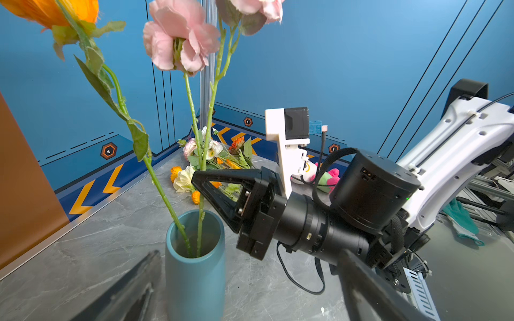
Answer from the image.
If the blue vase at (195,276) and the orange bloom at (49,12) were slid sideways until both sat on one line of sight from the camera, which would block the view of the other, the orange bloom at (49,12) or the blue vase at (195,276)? The orange bloom
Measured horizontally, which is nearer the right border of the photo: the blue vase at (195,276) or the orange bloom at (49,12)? The blue vase
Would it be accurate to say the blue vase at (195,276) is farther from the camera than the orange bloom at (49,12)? Yes
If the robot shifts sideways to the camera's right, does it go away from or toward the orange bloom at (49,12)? Away from
